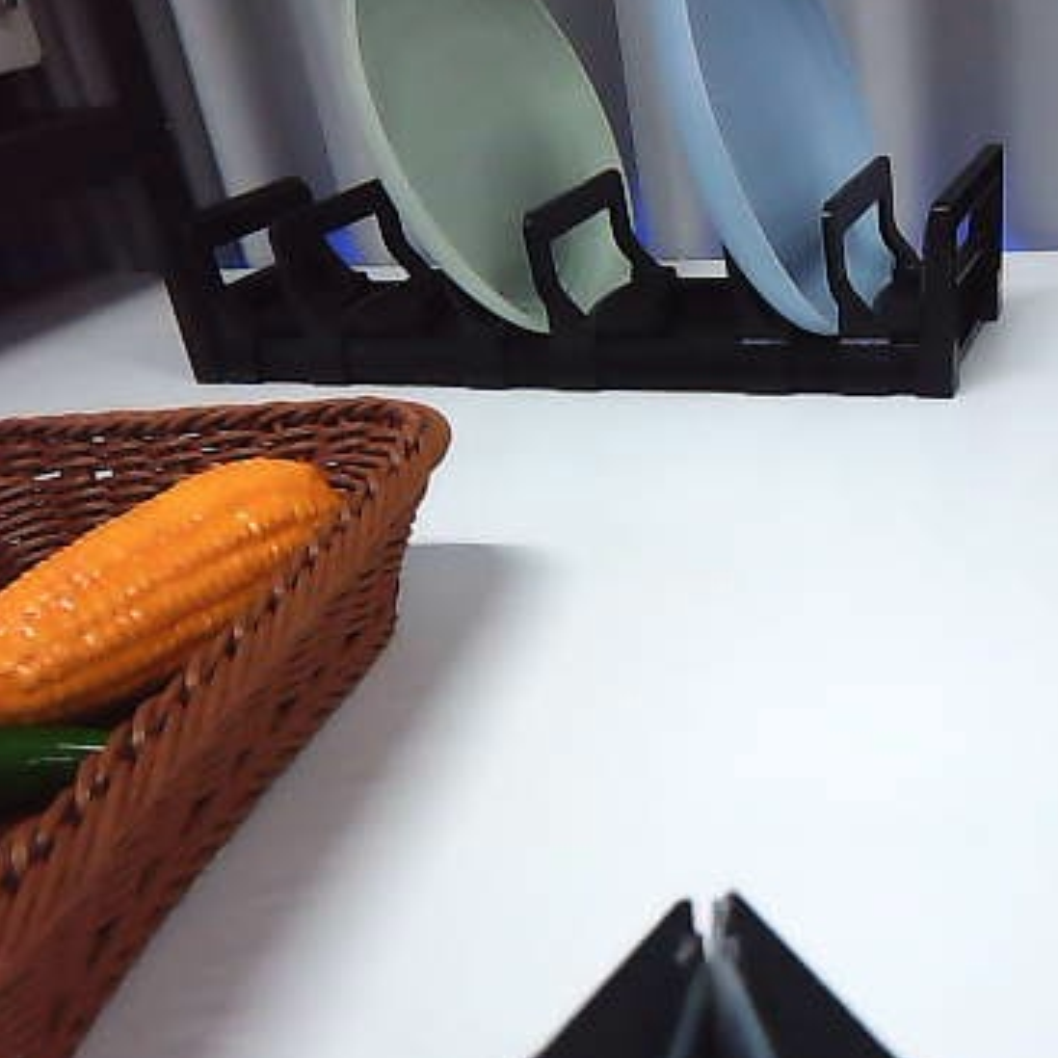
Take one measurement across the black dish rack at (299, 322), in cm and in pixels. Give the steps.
Real size ~ 40.2 cm
Edge pixels: (175, 309), (1001, 268)
Size in the image = sqrt((1001 - 175)**2 + (309 - 268)**2) = 827 px
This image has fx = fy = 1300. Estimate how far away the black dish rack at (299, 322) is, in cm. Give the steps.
Depth = focal length * real size / size in the image = 1300 * 40.2 / 827 = 63.2 cm
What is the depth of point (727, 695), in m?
0.364
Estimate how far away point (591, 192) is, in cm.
61.5
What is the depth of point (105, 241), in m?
0.891
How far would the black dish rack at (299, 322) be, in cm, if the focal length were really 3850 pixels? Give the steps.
Depth = focal length * real size / size in the image = 3850 * 40.2 / 827 = 187.1 cm
